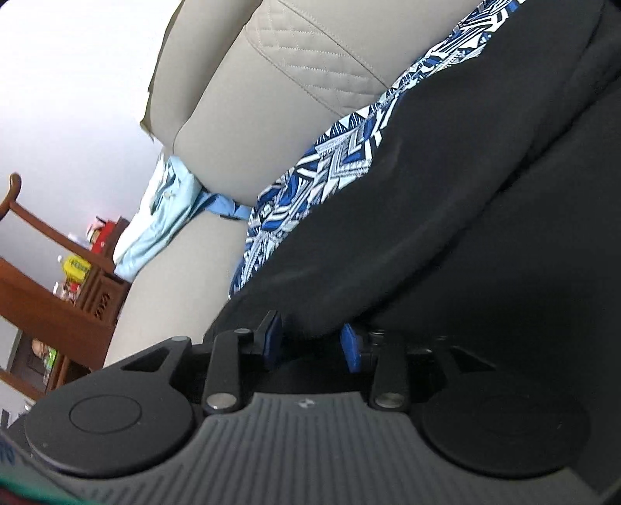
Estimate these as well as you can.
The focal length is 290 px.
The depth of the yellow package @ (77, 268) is 98.7 centimeters.
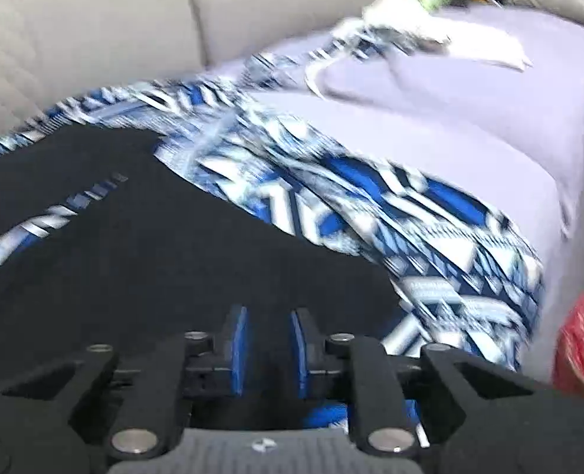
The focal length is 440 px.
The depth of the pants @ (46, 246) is 24.1 centimeters.
